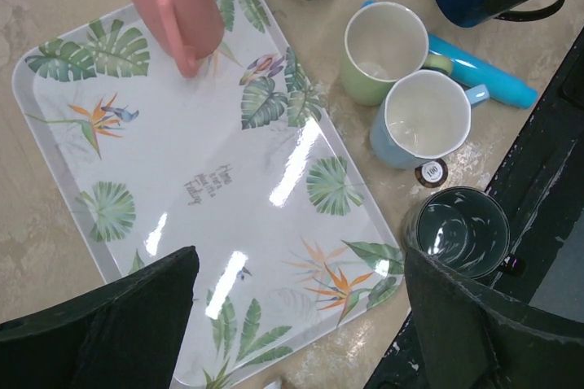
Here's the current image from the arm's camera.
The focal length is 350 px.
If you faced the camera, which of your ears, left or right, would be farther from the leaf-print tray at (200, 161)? Left.
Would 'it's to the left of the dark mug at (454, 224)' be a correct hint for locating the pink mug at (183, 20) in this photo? Yes.
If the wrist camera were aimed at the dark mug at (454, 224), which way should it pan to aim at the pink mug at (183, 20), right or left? Left.
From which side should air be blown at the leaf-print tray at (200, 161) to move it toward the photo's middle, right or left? Left.
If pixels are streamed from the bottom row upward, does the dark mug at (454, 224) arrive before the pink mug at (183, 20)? Yes.
